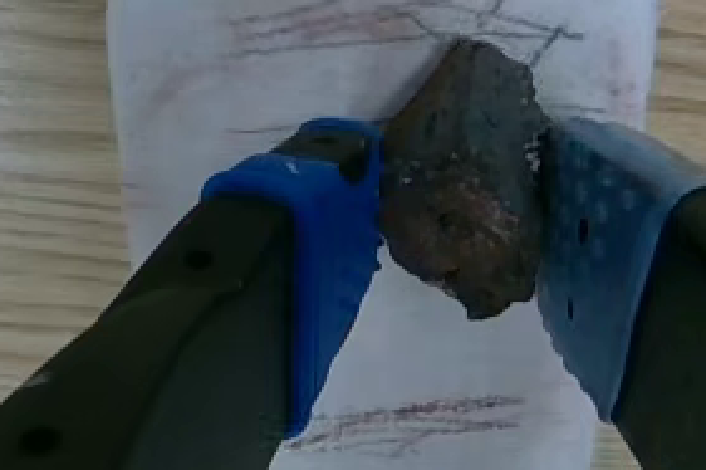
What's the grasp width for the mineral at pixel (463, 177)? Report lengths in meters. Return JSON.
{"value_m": 0.020}
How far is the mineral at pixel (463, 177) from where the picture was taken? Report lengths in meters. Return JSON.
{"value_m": 0.124}
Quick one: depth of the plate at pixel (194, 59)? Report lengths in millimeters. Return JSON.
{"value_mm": 112}
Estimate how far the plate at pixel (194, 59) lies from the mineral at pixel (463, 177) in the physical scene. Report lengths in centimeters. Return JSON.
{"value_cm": 3.6}
